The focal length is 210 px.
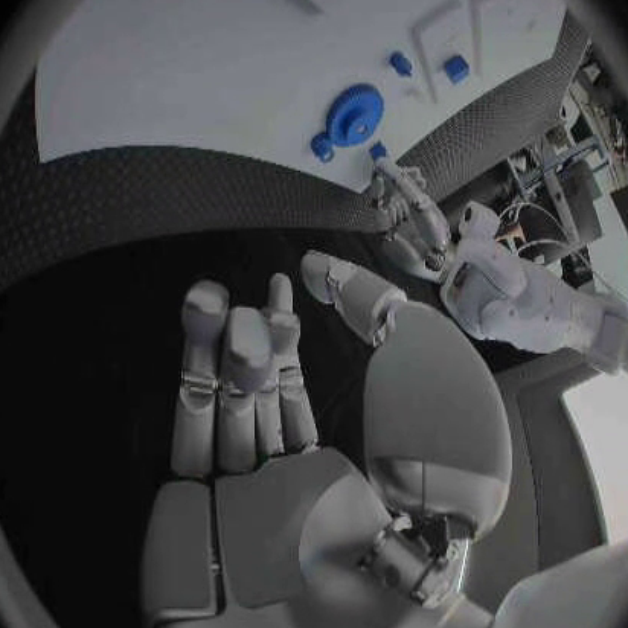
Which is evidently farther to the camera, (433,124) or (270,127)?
(433,124)

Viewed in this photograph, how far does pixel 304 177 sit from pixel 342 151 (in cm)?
5.3

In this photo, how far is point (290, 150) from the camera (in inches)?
7.24

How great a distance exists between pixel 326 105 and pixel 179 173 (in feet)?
0.44

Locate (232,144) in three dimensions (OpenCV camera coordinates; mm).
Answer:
(-68, -114, 144)

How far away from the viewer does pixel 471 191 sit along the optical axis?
1125 millimetres

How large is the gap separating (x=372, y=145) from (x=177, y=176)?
0.22m

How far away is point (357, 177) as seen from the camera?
0.29 meters

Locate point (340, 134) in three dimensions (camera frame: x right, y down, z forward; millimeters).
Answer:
(25, -140, 173)

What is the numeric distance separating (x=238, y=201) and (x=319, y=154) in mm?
100

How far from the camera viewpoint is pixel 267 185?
0.22 meters

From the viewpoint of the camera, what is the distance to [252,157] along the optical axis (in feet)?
0.56

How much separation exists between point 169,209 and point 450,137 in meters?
0.42

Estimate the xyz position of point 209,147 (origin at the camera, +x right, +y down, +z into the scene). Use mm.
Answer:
(-83, -107, 133)

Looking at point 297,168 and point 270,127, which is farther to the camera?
point 297,168

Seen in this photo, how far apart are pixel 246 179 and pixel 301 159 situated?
61mm

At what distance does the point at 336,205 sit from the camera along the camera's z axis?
345 millimetres

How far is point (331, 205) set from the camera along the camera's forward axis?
0.34 m

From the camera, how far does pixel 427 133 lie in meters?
0.23

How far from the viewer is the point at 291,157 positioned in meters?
0.19
